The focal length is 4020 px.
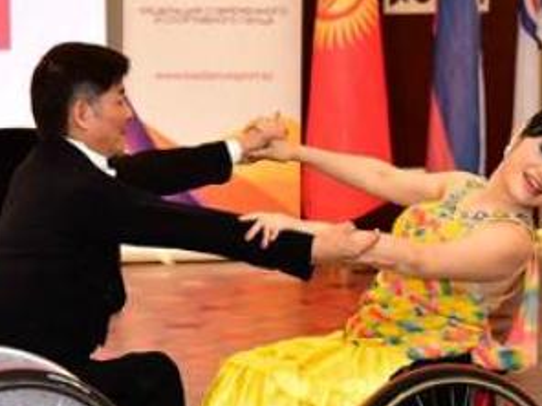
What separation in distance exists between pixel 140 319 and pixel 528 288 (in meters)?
5.58

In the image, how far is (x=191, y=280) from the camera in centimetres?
1457

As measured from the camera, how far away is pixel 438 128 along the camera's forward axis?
51.1ft

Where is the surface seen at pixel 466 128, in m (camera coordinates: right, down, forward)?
(0.75, -0.28, 15.45)

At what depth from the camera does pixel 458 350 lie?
24.9 ft

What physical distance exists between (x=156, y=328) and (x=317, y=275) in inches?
76.6

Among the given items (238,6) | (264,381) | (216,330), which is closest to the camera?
(264,381)

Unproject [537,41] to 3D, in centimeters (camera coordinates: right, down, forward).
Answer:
(105, -64, 1592)

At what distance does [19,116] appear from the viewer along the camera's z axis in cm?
1446

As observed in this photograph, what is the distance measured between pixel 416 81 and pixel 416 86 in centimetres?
3

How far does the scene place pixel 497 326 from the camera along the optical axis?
13.0m

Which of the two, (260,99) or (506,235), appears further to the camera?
(260,99)

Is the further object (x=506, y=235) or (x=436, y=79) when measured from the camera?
(x=436, y=79)

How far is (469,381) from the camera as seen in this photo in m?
7.15

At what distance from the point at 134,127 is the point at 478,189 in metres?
7.35

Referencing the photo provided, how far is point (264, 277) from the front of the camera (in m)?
14.7

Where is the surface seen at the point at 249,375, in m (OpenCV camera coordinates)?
(-0.04, 0.32, 7.44)

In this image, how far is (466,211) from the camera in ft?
25.2

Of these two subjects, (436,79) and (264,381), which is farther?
(436,79)

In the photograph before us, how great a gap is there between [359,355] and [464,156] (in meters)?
7.94

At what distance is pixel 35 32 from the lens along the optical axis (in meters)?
14.5

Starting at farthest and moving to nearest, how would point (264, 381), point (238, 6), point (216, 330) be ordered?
point (238, 6)
point (216, 330)
point (264, 381)

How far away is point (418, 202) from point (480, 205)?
1.12 feet
